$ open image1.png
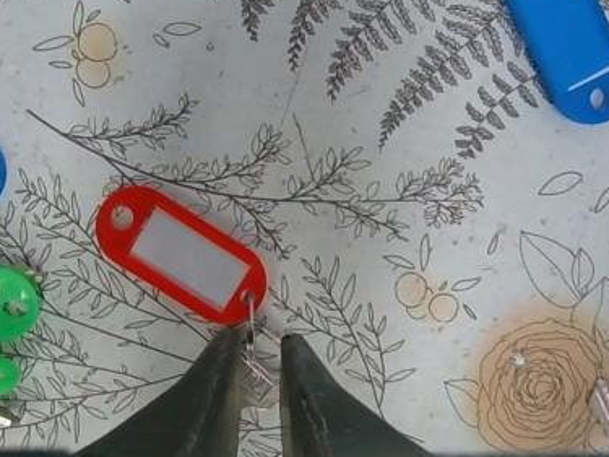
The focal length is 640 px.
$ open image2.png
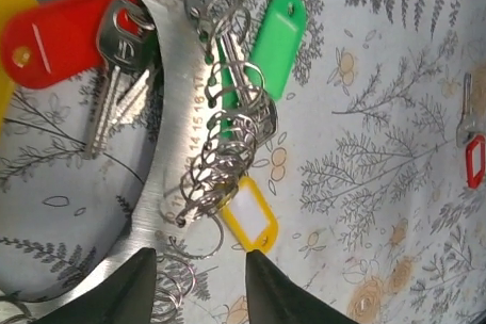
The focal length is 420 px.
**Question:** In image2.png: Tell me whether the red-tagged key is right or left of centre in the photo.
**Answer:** left

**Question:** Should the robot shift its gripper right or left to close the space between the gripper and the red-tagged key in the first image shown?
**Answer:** left

